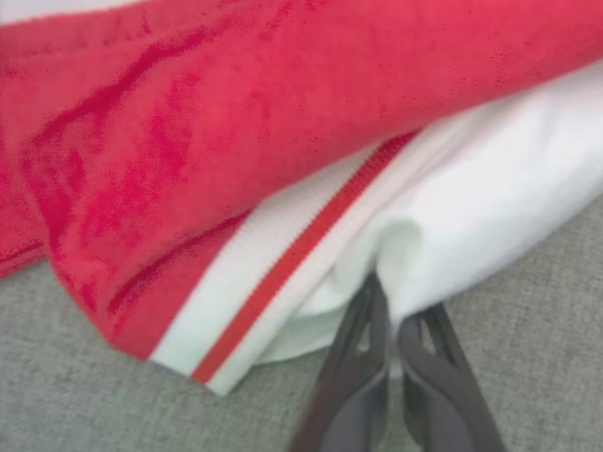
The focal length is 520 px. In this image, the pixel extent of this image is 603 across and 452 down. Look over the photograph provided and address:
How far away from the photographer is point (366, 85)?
87 mm

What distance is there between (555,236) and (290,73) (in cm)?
6.9

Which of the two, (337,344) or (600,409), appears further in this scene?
(600,409)

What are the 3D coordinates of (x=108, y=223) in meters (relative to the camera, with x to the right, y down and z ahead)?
(-0.035, 0.000, 0.099)

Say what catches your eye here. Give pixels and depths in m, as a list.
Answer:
- white sleeve (544, 168): 0.090 m

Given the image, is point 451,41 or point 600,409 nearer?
point 451,41

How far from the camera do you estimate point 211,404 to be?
0.105m

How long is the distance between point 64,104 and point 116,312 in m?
0.039

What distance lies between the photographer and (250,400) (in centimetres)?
10.5

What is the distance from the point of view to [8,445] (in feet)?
0.342

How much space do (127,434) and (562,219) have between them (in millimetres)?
95

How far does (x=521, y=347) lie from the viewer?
0.107 meters

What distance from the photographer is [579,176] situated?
9.2cm

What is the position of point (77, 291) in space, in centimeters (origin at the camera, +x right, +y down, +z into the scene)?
(-4.2, 1.2, 10.2)

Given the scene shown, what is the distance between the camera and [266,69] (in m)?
0.092

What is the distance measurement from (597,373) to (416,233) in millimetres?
59

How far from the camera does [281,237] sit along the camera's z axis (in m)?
0.098
